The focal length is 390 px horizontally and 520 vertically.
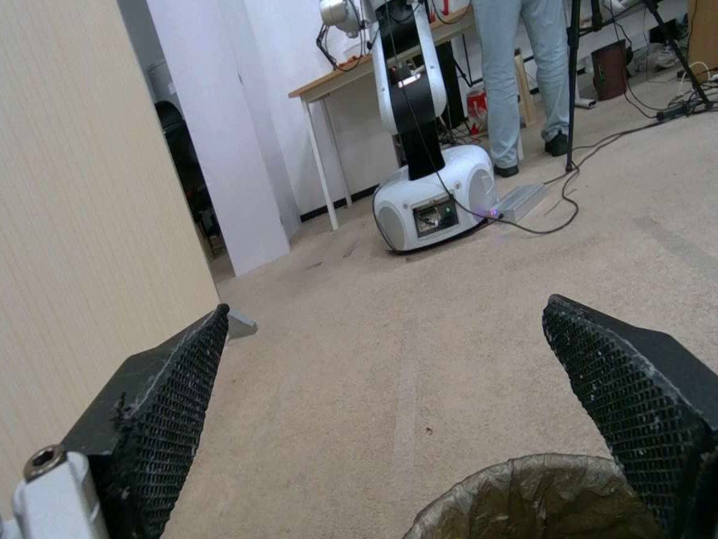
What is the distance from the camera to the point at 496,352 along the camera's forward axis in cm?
91.5

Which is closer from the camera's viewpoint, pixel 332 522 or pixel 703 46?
pixel 332 522

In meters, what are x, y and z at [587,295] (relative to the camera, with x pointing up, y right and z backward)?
(-0.049, 0.567, -0.962)

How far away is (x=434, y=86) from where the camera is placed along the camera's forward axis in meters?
1.478

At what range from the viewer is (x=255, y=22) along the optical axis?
2.664 meters

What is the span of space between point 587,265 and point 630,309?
0.711 feet

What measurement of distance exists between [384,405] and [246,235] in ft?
5.556

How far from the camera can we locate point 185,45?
7.039 feet

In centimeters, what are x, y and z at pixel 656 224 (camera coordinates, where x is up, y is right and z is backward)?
(9.5, 84.3, -109.8)

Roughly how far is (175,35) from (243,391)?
1.670 meters

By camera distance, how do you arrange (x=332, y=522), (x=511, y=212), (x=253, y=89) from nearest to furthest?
(x=332, y=522)
(x=511, y=212)
(x=253, y=89)

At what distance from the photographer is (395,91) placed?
151.0 cm

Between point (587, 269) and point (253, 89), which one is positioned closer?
point (587, 269)

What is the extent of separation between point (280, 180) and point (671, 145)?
6.727 ft

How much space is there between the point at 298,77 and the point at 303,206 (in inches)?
27.01

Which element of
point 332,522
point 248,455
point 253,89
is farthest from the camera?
point 253,89

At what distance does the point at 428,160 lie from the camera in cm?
160.9

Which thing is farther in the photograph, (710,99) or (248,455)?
(710,99)

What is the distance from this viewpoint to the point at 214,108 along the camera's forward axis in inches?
87.66

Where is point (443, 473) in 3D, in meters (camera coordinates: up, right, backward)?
(-0.278, 0.152, -0.697)

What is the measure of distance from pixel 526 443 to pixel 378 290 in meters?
0.825

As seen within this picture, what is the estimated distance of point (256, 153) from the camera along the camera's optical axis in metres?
2.295

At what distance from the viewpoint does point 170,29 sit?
2119mm
